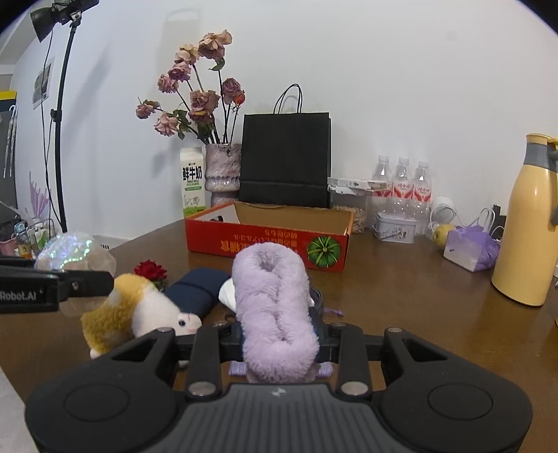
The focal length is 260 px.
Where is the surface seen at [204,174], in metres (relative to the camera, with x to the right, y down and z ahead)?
(-0.226, -0.229, 0.727)

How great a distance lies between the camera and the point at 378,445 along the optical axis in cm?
3.7

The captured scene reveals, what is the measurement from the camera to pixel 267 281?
0.123 m

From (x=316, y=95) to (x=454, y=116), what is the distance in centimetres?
43.7

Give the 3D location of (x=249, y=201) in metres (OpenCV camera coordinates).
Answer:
(-0.089, -0.145, 0.734)

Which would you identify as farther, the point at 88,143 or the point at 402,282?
the point at 88,143

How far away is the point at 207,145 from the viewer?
0.707 metres

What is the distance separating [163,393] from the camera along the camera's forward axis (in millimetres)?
50

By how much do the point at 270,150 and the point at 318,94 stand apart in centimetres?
24.8

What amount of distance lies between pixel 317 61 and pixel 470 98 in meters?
0.500

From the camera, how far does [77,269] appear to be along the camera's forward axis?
13.4cm

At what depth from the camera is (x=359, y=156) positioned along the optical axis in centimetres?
71.2

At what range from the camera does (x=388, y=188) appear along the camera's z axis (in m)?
0.659

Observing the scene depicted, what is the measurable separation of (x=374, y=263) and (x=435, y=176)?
0.415m

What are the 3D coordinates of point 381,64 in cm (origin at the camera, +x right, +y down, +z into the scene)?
(30.7, -56.6, 59.0)

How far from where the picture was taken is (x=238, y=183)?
0.736 m

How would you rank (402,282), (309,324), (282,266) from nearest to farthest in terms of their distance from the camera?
1. (309,324)
2. (282,266)
3. (402,282)

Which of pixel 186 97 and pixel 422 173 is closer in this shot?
pixel 422 173

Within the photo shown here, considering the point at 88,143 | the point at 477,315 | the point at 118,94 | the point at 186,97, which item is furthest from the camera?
the point at 88,143

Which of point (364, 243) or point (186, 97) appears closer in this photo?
point (364, 243)

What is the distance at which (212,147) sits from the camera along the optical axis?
698mm

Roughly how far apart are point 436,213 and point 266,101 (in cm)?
62.2

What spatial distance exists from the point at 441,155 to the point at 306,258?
0.564 m
